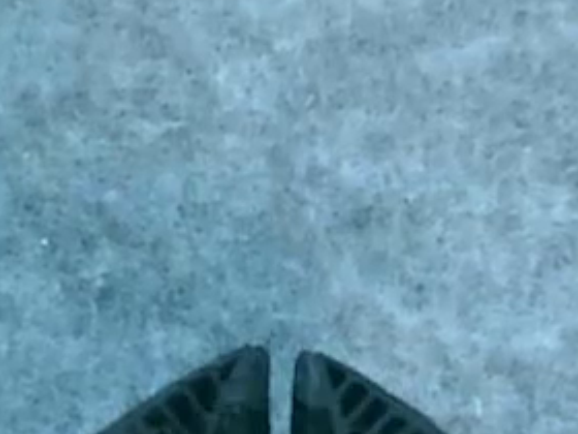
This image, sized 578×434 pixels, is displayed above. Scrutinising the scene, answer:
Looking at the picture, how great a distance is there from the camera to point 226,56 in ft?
0.47

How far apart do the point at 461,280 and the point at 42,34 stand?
7.6cm

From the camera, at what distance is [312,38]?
144 mm

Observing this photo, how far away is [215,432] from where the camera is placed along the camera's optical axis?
108 mm

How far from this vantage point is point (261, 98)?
14.3 cm

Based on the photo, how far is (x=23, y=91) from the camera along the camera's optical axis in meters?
0.15

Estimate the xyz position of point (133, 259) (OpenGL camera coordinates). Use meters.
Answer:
(-0.024, -0.006, -0.142)

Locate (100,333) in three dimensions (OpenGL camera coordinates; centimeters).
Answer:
(-2.8, -1.8, -14.2)

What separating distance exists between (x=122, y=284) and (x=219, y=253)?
0.01 m

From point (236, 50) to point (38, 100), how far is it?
1.26 inches

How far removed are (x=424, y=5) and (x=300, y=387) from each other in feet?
0.20

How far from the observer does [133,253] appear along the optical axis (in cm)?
14.3

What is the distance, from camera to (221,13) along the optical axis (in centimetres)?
14.6

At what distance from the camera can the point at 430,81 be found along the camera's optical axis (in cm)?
14.1

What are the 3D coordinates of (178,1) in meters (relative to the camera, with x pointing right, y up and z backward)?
(-0.017, 0.034, -0.147)

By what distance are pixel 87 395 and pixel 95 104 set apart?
4.4 centimetres

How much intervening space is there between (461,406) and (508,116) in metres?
0.04

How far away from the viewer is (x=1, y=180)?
14.6 centimetres
